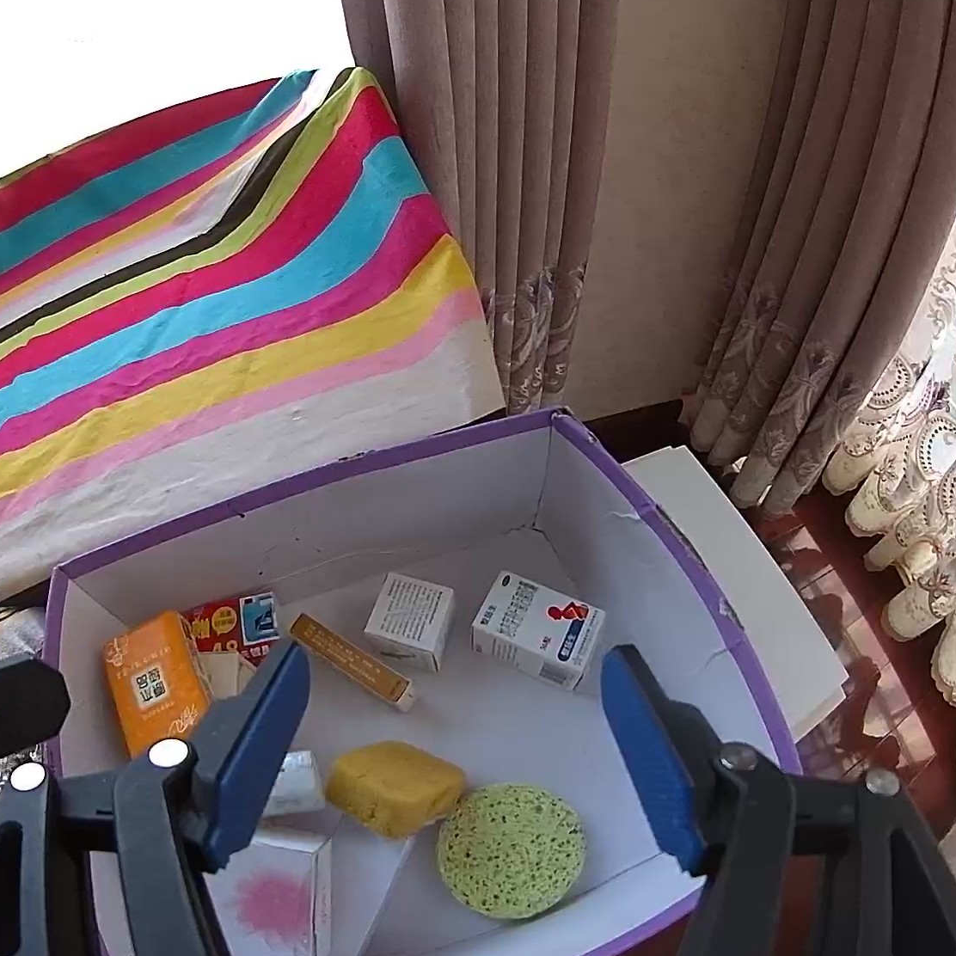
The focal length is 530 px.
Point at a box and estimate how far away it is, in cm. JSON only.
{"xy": [413, 612], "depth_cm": 29.0}
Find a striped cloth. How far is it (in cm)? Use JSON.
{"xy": [231, 294], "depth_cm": 37.7}
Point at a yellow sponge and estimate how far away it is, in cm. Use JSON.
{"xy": [394, 787], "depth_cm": 21.1}
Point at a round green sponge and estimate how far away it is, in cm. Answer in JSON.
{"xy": [513, 848], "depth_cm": 23.6}
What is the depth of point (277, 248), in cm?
40.1
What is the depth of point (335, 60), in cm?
49.7
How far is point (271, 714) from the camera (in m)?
0.09
